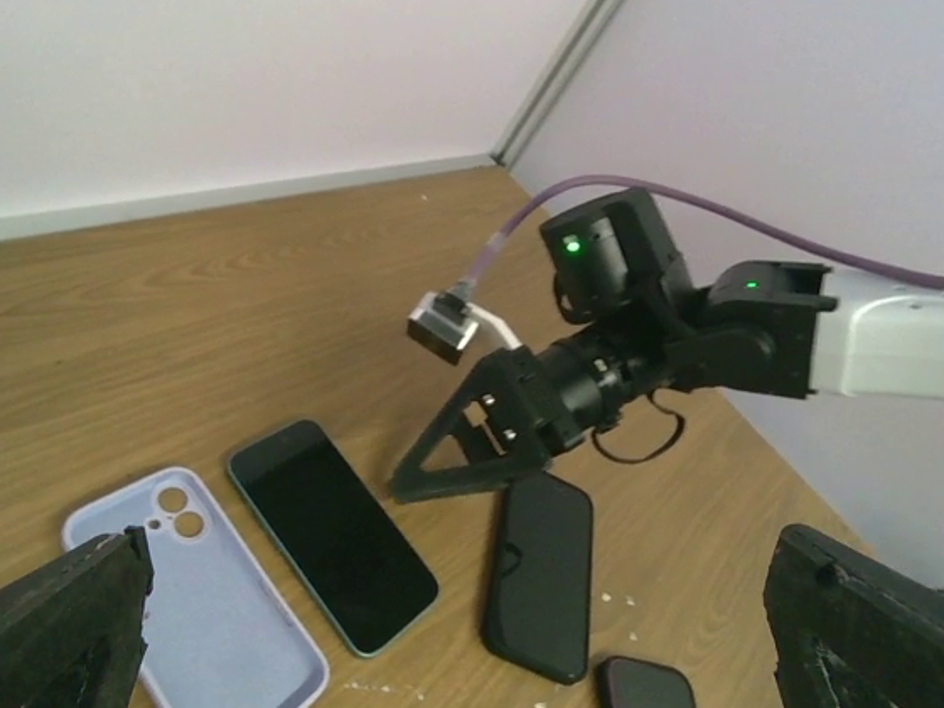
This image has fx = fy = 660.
Query: If I drew a straight line from the case located at x=233, y=663 to the phone located at x=341, y=541, how long would it be (m)?
Result: 0.091
Query: real length of the phone located at x=341, y=541 (m)?
Result: 0.145
Query: whats closer to the camera the phone located at x=341, y=541 or the case located at x=233, y=663
Result: case
